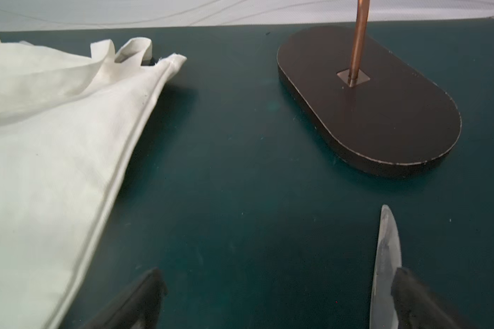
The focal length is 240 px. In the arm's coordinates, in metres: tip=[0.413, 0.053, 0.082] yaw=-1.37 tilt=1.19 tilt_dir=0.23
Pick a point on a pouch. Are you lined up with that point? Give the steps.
Pouch: pixel (19, 162)
Going straight down, the gripper lands at: (278, 318)
Gap right in the picture: about -0.211 m
Gap up in the picture: about 0.097 m
Picture right, in the arm's axes = (cos(yaw), sin(yaw)) = (cos(-1.37), sin(-1.37)) = (0.199, -0.980)
Picture up, in the arm's axes = (-sin(yaw), cos(yaw)) = (0.980, 0.199)
Move = gap right * picture right + gap up * picture up = -0.211 * (0.199, -0.980) + 0.097 * (0.980, 0.199) = (0.053, 0.226) m
New position = tip + move = (0.413, 0.053) + (0.053, 0.226) = (0.466, 0.279) m
Length of the move = sqrt(0.053^2 + 0.226^2) = 0.232 m
Lined up (within 0.02 m)? 0.232 >= 0.02, so no
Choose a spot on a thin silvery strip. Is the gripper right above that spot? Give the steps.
Thin silvery strip: pixel (383, 272)
Going straight down, the gripper lands at: (278, 318)
Gap right in the picture: about 0.072 m
Gap up in the picture: about 0.023 m
Picture right, in the arm's axes = (cos(yaw), sin(yaw)) = (cos(-1.37), sin(-1.37)) = (0.199, -0.980)
Picture up, in the arm's axes = (-sin(yaw), cos(yaw)) = (0.980, 0.199)
Move = gap right * picture right + gap up * picture up = 0.072 * (0.199, -0.980) + 0.023 * (0.980, 0.199) = (0.037, -0.066) m
New position = tip + move = (0.413, 0.053) + (0.037, -0.066) = (0.450, -0.013) m
Length of the move = sqrt(0.037^2 + (-0.066)^2) = 0.076 m
Lined up (within 0.02 m)? 0.076 >= 0.02, so no
